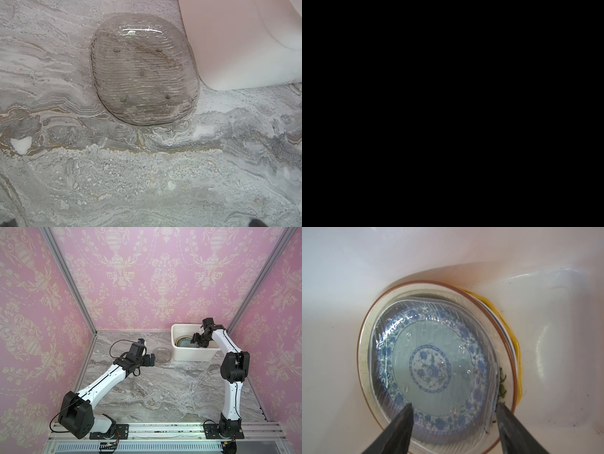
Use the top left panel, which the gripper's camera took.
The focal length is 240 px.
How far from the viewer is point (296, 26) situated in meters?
0.200

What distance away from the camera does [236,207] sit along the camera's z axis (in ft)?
1.039

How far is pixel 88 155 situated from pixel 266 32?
218 mm

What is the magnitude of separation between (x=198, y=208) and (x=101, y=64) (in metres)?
0.206

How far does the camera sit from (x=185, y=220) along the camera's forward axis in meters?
0.290

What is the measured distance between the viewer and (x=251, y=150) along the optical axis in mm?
346

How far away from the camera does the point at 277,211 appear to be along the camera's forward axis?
33.5cm

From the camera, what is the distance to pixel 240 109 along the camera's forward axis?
1.174 ft

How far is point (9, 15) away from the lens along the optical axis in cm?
27.6

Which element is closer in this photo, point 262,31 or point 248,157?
point 262,31

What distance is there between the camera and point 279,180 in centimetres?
34.9

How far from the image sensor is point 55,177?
25.2 centimetres

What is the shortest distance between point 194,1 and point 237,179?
23.0cm

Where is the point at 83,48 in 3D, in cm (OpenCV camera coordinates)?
(-8.9, -8.0, 30.0)

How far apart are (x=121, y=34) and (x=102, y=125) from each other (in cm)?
12.4

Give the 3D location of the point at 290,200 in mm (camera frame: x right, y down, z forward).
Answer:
(189, 109, 347)

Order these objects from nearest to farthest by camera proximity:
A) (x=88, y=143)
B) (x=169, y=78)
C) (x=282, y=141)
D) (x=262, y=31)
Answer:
(x=262, y=31)
(x=88, y=143)
(x=169, y=78)
(x=282, y=141)

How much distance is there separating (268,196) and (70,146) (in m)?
0.265

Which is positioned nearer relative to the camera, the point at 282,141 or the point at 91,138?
the point at 91,138

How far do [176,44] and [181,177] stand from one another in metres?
0.173

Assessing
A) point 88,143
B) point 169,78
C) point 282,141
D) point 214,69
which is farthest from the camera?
point 282,141

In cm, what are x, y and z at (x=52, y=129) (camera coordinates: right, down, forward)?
(-11.3, 1.6, 26.3)
